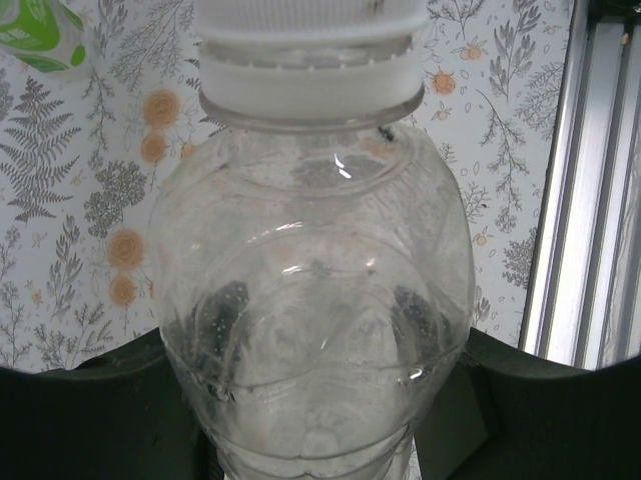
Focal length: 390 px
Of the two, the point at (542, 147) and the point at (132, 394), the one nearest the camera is the point at (132, 394).
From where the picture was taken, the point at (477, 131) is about 35 cm away.
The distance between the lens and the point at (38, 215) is 41 cm.
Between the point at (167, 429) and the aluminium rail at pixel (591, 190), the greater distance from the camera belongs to the aluminium rail at pixel (591, 190).
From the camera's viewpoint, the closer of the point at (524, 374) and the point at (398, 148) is the point at (524, 374).
